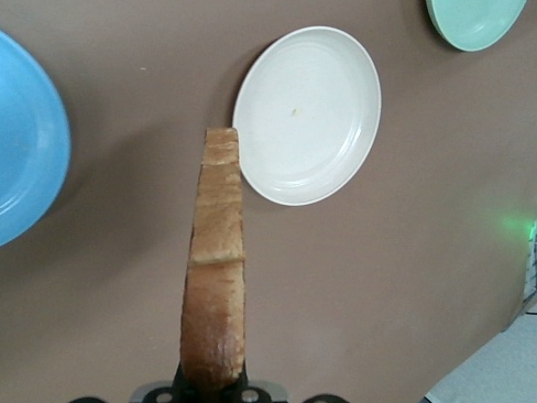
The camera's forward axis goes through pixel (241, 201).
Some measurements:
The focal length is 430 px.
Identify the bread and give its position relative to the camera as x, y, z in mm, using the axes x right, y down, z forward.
-8, 24, 124
